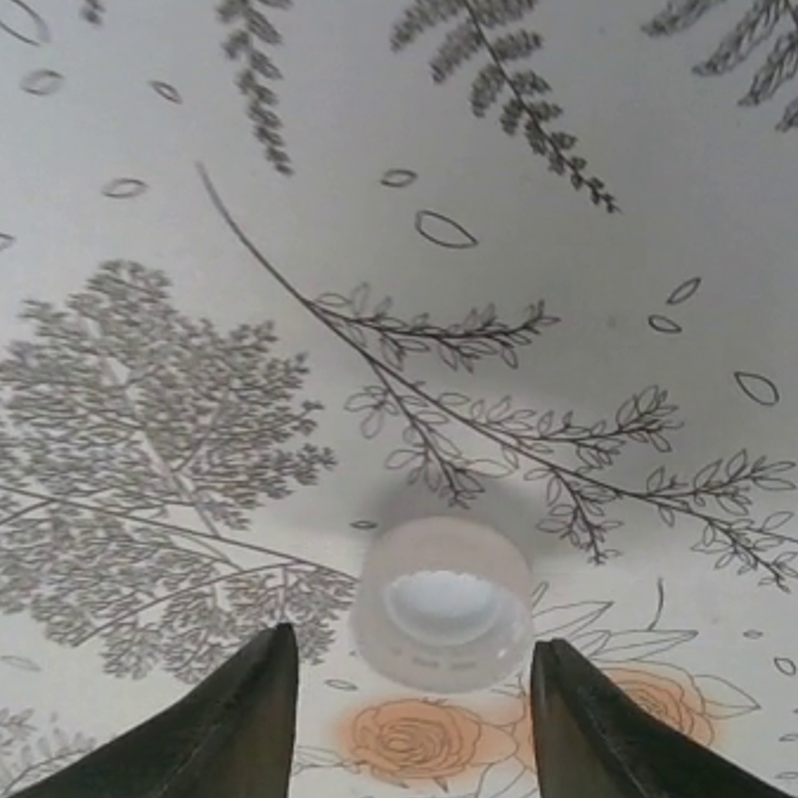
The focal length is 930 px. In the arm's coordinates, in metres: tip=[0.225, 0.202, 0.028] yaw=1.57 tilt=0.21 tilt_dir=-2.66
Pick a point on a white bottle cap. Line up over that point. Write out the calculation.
White bottle cap: pixel (441, 595)
Spot straight below the gripper: (423, 586)
Offset right in the image ≈ 0.003 m
Offset up in the image ≈ -0.002 m
Image right, in the arm's axes = (cos(yaw), sin(yaw)) = (cos(1.57), sin(1.57)) = (0.001, 1.000)
Image up, in the arm's axes = (-sin(yaw), cos(yaw)) = (-1.000, 0.001)
Move = offset right * image right + offset up * image up = 0.003 * (0.001, 1.000) + (-0.002) * (-1.000, 0.001) = (0.002, 0.003) m
Target = tip + move = (0.225, 0.202) + (0.002, 0.003) = (0.227, 0.205) m
Length of the move = sqrt(0.002^2 + 0.003^2) = 0.004 m
Lined up already (within 0.02 m)? 0.004 < 0.02, so yes
